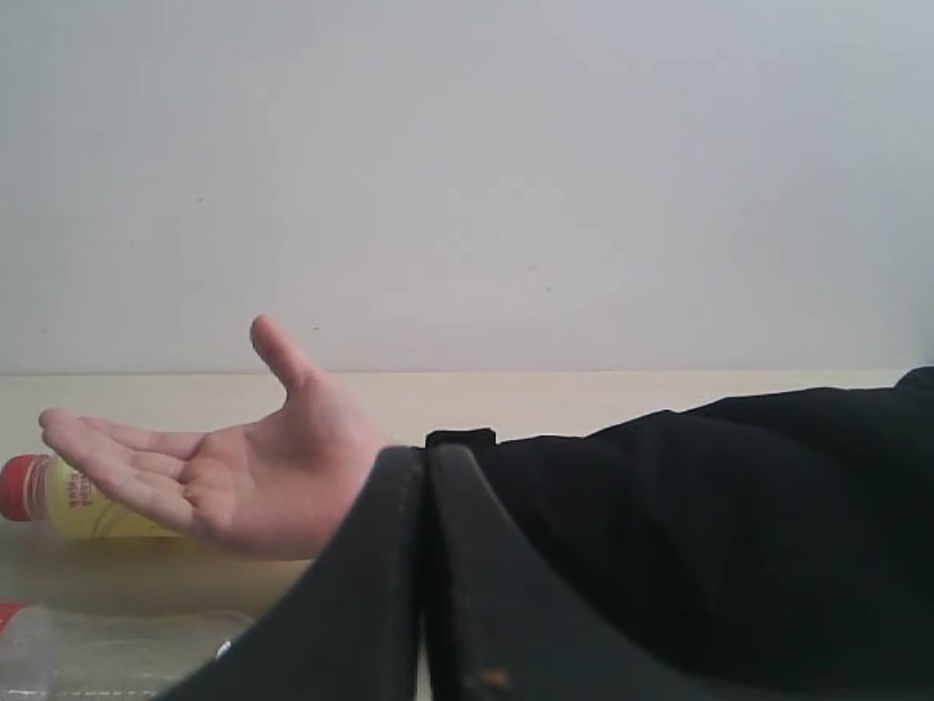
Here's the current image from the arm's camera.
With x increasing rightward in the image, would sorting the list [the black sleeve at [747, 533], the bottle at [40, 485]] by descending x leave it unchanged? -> Yes.
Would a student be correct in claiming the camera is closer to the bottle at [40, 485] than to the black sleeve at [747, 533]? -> No.
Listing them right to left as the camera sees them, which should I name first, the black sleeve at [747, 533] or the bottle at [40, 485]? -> The black sleeve.
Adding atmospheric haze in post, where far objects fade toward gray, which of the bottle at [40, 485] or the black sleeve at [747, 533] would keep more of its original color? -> The black sleeve.
